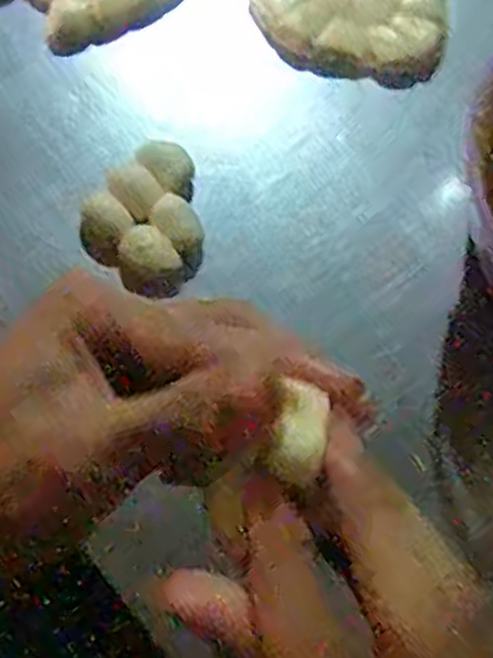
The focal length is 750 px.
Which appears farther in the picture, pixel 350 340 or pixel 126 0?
pixel 126 0

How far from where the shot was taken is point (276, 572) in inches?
7.71

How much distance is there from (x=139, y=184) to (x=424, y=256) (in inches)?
8.81

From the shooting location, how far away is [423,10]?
0.63m

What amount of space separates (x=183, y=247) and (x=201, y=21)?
215 mm

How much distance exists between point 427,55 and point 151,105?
0.24m

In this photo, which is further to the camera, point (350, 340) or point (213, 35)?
point (213, 35)

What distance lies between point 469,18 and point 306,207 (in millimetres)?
250

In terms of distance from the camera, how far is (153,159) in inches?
22.37

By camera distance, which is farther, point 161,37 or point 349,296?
point 161,37

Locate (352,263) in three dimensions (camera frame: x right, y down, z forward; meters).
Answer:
(0.081, -0.051, 0.575)

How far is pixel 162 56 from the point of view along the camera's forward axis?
0.63 metres

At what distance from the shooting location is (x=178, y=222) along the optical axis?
0.57 meters

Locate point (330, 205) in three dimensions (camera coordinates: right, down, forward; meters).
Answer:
(0.066, -0.098, 0.589)

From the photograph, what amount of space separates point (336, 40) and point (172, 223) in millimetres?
219

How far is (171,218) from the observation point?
56.9cm

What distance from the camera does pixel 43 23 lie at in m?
0.62

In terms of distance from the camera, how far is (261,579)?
0.642 ft

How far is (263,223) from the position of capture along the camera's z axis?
587 mm

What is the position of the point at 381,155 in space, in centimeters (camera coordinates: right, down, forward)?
(10.8, -13.9, 59.5)

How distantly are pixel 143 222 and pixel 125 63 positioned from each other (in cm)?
16.5
